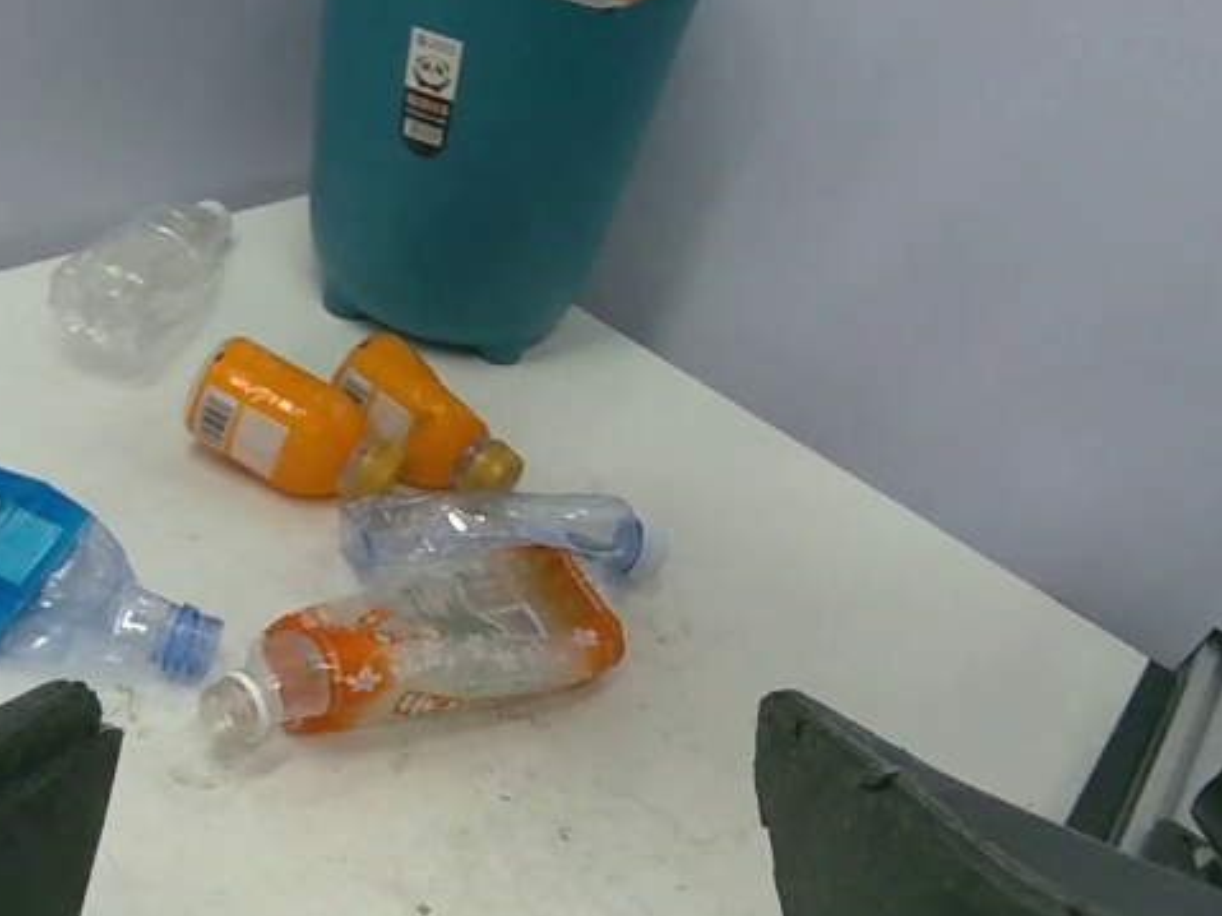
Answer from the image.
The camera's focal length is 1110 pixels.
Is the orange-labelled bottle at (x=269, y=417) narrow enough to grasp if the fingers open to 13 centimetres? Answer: yes
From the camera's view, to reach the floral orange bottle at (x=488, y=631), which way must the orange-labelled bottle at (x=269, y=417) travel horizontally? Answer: right
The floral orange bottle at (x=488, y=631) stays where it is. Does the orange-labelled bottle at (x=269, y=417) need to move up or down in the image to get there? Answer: down
